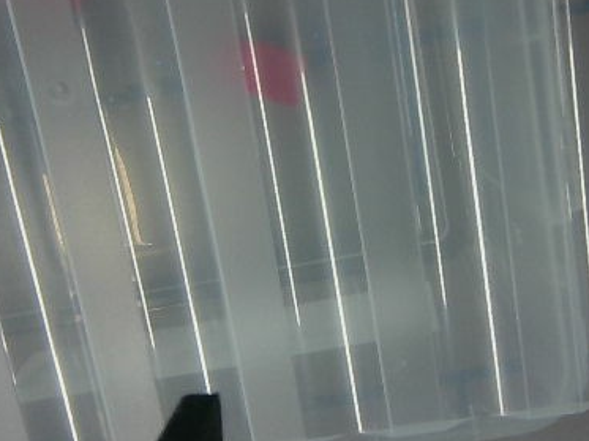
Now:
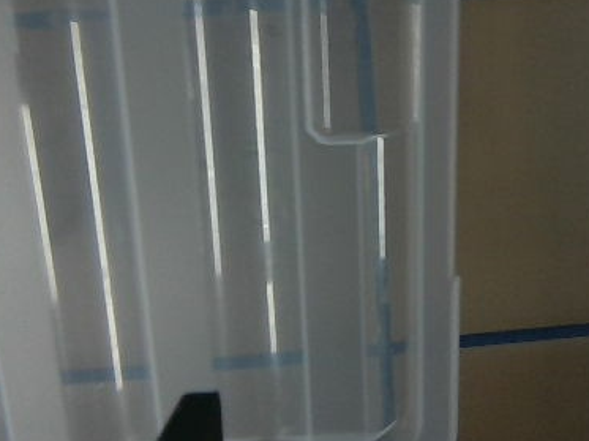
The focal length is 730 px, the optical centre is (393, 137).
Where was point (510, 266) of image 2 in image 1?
out of view
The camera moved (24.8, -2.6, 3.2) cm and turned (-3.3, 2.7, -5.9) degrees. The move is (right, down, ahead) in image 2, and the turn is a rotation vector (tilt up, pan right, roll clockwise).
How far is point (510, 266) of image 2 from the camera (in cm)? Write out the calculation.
Same point in image 1: out of view, so can't triangulate
Estimated depth ≈ 49.2 cm
